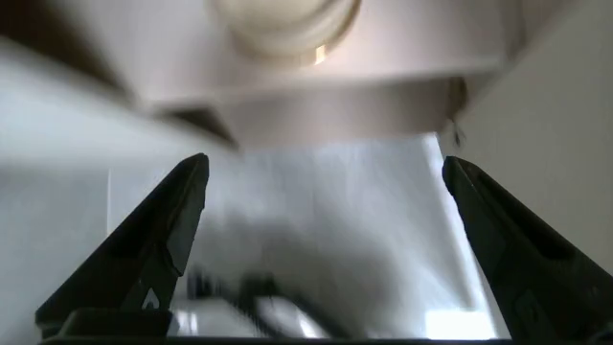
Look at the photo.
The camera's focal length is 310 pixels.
[INFO] pixel (x=322, y=159) or pixel (x=360, y=115) in front: pixel (x=360, y=115)
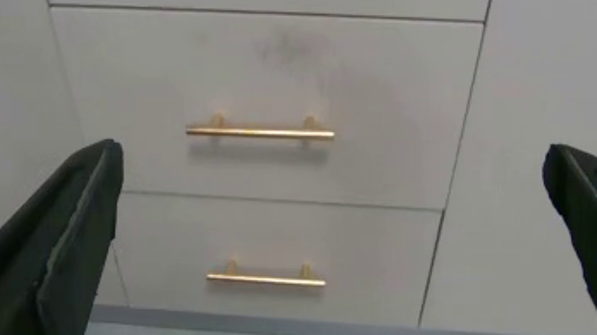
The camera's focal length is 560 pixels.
[INFO] pixel (x=269, y=229) or pixel (x=498, y=76) in front: pixel (x=498, y=76)
